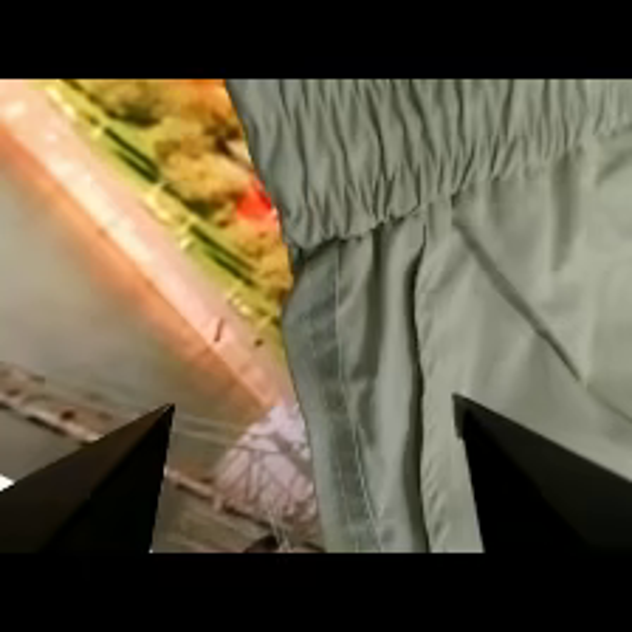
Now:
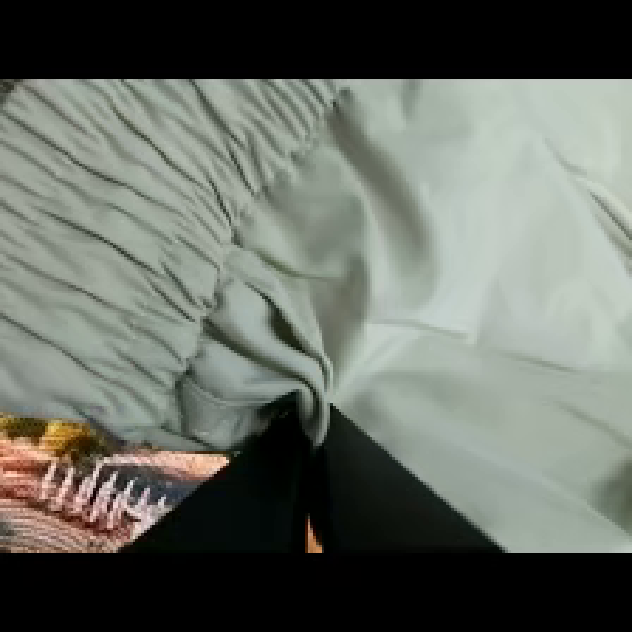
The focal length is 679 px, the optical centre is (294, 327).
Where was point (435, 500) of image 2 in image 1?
on the gripper
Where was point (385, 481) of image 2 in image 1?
on the gripper
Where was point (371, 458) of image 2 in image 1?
on the gripper
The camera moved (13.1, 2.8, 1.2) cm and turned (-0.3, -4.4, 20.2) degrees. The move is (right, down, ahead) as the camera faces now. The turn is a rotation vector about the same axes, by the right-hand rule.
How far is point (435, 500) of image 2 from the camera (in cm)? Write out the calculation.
In image 1: it moves with the camera, so can't triangulate
Depth by eye ≈ 12.9 cm
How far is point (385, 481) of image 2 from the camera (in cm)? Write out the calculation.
In image 1: it moves with the camera, so can't triangulate
Depth by eye ≈ 13.2 cm
